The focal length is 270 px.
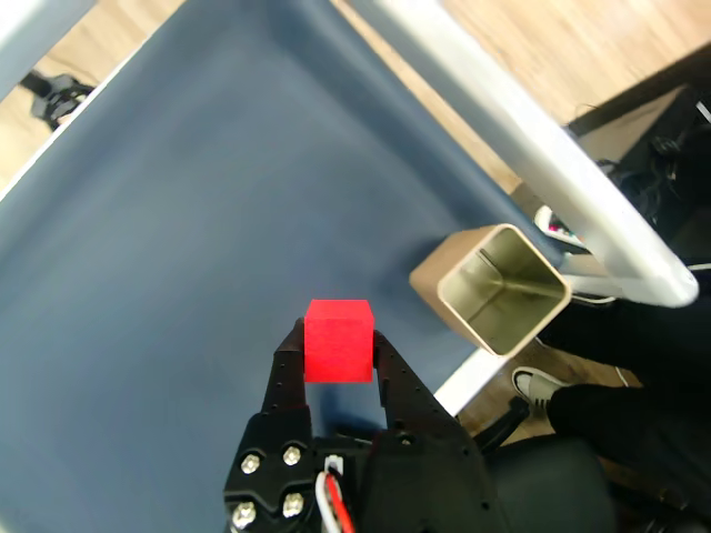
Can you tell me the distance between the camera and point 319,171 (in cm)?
26.7

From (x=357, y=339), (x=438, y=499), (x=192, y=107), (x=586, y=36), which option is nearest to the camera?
(x=438, y=499)

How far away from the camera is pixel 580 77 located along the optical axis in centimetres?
91.9

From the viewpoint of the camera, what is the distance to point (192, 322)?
0.264m

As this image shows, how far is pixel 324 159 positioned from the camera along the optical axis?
0.874ft

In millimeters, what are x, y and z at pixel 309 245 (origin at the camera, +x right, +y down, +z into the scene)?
(-38, -20, 270)

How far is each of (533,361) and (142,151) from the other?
125.4cm

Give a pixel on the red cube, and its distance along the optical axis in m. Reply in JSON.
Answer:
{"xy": [337, 339], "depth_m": 0.128}

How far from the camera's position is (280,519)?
0.066 metres

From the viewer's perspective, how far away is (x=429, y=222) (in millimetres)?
282

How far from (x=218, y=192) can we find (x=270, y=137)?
0.238ft

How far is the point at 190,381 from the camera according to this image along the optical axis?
0.266m

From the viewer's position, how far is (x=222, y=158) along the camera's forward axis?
0.257 meters

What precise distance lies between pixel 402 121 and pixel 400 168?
43 millimetres

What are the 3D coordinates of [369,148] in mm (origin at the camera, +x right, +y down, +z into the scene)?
(21, -116, 267)

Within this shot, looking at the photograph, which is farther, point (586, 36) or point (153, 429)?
point (586, 36)

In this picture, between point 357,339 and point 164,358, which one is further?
point 164,358

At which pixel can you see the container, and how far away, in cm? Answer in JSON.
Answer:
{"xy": [496, 288], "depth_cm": 28.3}

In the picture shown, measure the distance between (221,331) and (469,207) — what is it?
277mm
